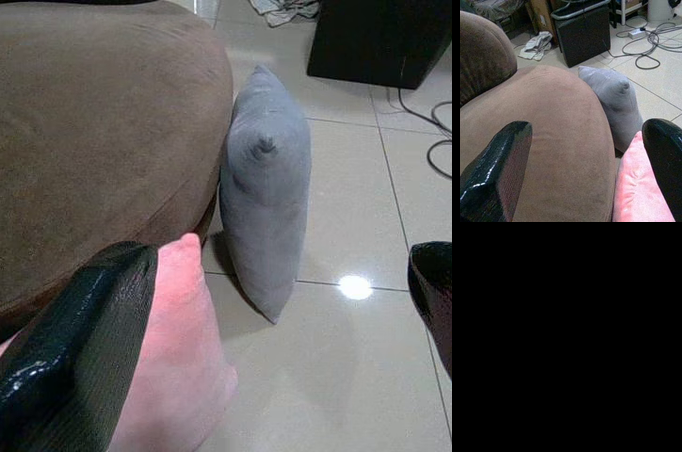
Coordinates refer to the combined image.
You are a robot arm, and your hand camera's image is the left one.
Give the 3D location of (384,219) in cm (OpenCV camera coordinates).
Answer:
(38.0, -1.4, 89.3)

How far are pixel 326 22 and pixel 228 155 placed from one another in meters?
0.79

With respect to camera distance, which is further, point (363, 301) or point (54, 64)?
point (363, 301)

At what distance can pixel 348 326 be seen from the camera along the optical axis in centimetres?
73.6

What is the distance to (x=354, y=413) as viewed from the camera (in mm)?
644

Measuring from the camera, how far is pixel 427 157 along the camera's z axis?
1.02 meters

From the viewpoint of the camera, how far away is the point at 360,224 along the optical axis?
883mm

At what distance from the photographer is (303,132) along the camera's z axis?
55.2 centimetres

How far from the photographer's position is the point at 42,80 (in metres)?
0.50

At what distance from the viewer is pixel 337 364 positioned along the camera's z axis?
694 mm

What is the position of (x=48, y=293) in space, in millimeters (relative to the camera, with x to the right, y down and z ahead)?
(-177, 67, 398)

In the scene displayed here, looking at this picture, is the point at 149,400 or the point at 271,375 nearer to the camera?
the point at 149,400

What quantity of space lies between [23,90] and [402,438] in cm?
76.3

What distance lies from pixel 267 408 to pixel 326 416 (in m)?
0.10

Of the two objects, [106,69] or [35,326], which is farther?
[106,69]

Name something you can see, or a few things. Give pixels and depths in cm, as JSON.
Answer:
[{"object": "pink pillow", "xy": [174, 348], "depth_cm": 41.4}, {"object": "grey pillow", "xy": [265, 188], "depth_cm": 53.6}]

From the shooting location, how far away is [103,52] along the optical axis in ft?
1.81

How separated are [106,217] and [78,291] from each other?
0.37 meters
